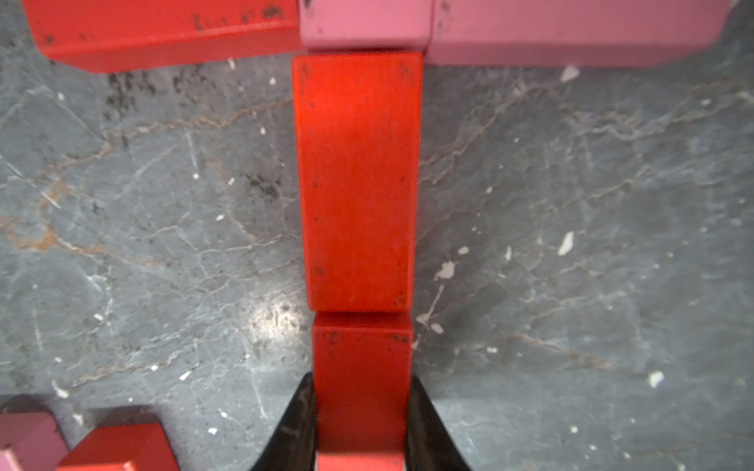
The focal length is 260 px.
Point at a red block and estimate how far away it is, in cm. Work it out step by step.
Pixel: (362, 358)
Edges: (314, 385), (409, 386)
Apparent size = sqrt((409 - 314)^2 + (386 - 385)^2) = 95 px
True size: about 2.9 cm
Depth = focal length * true size / apparent size = 260 * 2.9 / 95 = 7.9 cm
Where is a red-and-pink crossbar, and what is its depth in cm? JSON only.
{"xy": [368, 20], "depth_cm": 5.7}
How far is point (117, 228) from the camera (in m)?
0.087
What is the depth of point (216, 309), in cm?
9.3
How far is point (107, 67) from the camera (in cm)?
6.9
